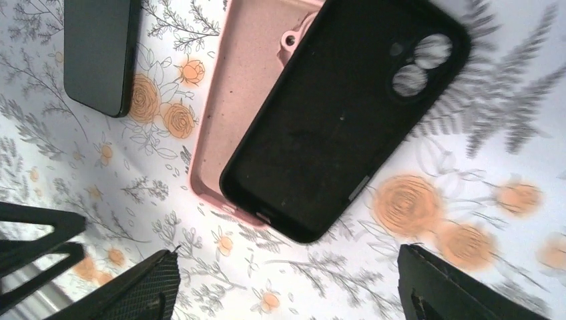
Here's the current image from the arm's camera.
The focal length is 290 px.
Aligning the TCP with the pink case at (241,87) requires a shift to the left.
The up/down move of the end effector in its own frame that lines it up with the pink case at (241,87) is 3.4 centimetres up.
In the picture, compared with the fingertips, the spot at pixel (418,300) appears lower.
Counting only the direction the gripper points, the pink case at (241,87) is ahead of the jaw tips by 12.5 centimetres.
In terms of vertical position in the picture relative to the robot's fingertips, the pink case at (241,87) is further up.
